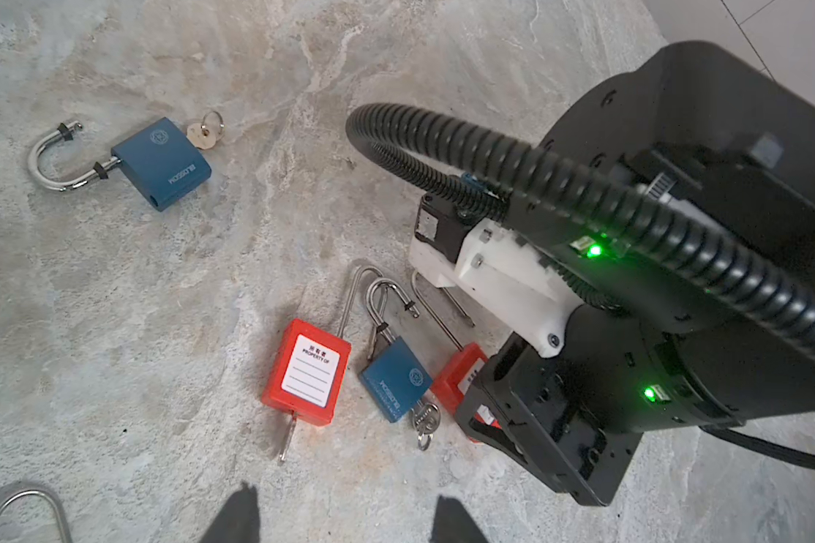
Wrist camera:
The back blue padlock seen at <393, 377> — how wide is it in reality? 3.6 cm
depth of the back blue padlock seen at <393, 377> 30.2 cm
